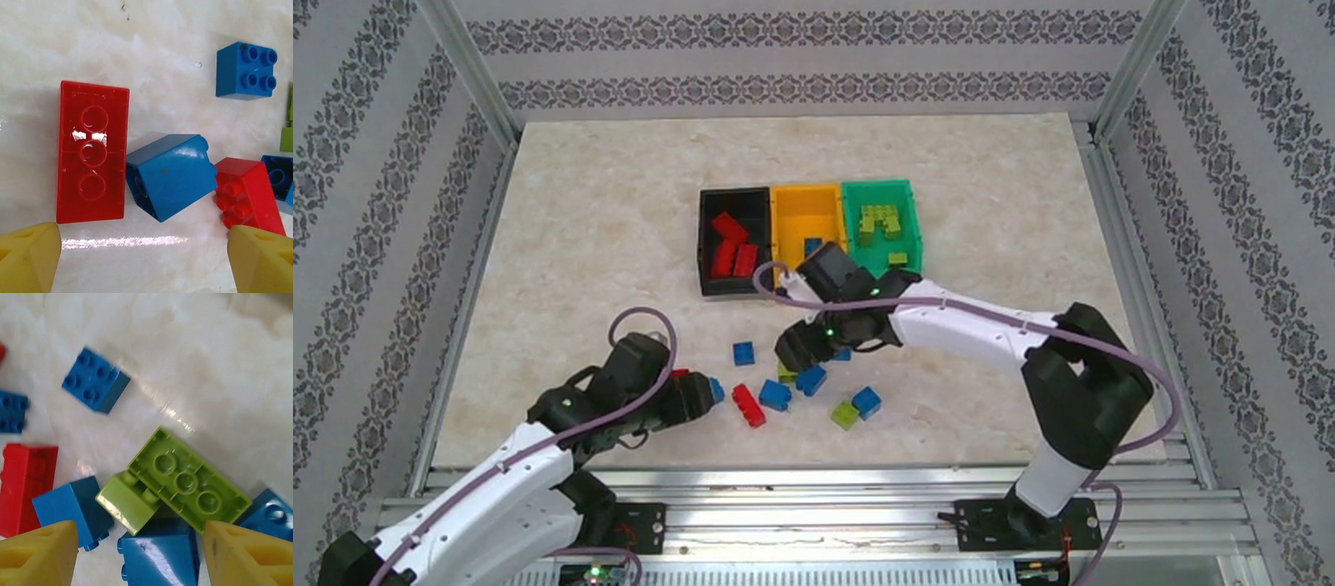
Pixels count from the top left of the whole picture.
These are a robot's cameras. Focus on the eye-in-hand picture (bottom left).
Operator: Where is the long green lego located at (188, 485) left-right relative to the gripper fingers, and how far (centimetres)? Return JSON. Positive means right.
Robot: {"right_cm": 2.7}
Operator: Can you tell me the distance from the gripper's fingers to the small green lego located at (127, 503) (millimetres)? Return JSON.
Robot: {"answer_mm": 42}
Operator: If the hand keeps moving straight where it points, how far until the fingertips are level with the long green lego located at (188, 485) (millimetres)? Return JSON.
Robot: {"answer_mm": 43}
